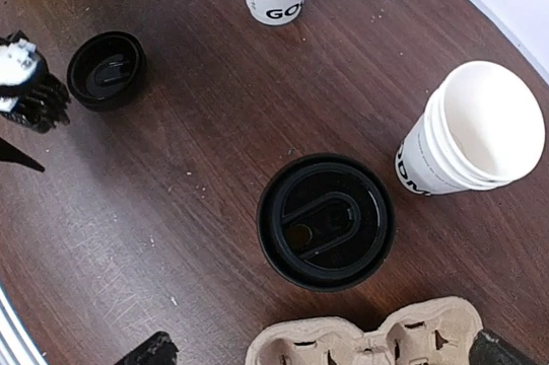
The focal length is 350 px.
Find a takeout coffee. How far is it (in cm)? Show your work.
Location: (326, 221)
Edge pixels: (325, 154), (325, 291)
Apparent span = 291 − 154 = 137 px
Real span ≈ 8.7 cm
Depth = focal length × real span ÷ apparent span = 350 × 8.7 ÷ 137 = 22.2 cm
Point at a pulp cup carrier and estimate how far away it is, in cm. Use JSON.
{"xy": [364, 359], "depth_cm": 26.1}
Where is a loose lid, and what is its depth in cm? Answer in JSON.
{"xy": [106, 70], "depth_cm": 31.4}
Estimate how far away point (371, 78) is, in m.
0.364
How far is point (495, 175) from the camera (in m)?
0.208
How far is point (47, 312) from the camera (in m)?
0.270
